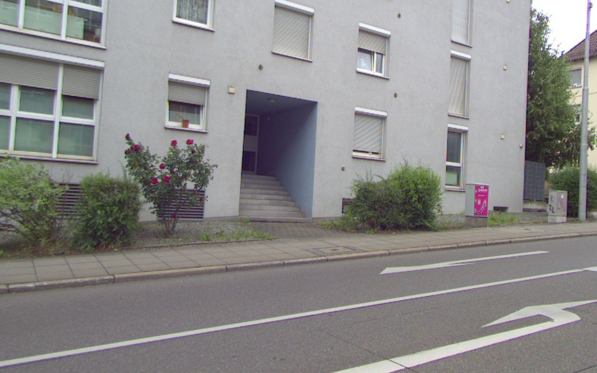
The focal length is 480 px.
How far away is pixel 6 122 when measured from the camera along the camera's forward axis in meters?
10.6

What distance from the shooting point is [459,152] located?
61.7ft

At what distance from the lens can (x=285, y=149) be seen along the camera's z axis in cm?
1636

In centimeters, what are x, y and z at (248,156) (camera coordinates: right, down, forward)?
(-196, -114, 1863)

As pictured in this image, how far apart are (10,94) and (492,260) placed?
427 inches

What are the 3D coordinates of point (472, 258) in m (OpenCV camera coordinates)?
(3.28, 1.31, 9.11)

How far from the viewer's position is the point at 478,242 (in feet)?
38.5

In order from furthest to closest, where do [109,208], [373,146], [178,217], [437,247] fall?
[373,146] → [178,217] → [437,247] → [109,208]

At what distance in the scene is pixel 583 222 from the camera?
15.8 m

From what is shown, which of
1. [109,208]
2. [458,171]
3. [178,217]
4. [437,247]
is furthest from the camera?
[458,171]

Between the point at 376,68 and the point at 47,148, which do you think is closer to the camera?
the point at 47,148

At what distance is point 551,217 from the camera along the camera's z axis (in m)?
17.0

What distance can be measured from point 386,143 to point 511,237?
17.6 ft

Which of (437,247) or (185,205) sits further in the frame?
(185,205)

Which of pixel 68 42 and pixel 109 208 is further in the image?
pixel 68 42

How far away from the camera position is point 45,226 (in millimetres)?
9135

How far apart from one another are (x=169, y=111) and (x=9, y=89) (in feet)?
12.3

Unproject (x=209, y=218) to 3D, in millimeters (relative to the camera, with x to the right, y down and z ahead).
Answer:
(-2429, 816, 12913)

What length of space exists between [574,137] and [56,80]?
21427mm

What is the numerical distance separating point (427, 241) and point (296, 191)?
5.55 meters

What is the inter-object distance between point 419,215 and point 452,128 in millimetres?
6361

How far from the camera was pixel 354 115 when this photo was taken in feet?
52.4

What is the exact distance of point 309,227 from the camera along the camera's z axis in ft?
42.0
